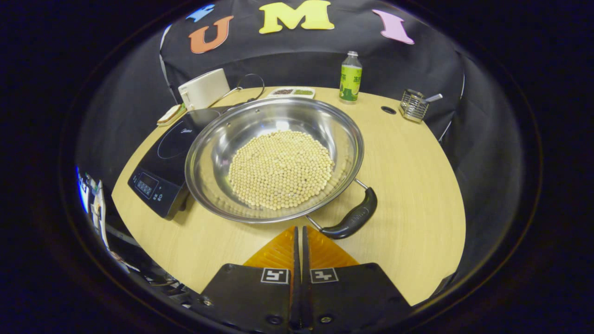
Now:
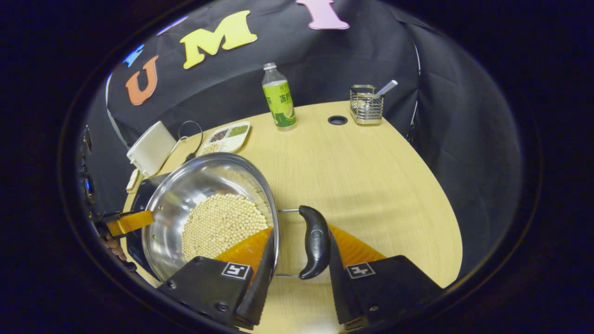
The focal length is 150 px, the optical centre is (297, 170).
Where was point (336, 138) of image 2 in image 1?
[386, 122]
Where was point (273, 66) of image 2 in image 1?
[355, 54]
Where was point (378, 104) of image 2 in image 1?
[423, 107]
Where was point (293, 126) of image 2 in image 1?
[353, 103]
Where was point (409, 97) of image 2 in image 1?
[445, 115]
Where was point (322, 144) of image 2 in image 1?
[376, 121]
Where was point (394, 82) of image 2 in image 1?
[440, 96]
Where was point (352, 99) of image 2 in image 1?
[404, 98]
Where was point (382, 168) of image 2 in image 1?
[417, 150]
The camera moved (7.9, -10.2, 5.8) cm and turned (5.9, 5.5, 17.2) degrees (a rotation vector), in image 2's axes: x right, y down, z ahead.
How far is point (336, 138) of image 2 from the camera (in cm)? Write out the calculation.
In image 1: (386, 122)
Lens distortion: too large to triangulate
Estimated depth ≈ 33.7 cm
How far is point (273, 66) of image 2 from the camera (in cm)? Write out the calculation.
In image 1: (355, 54)
Lens distortion: too large to triangulate
Estimated depth ≈ 26.6 cm
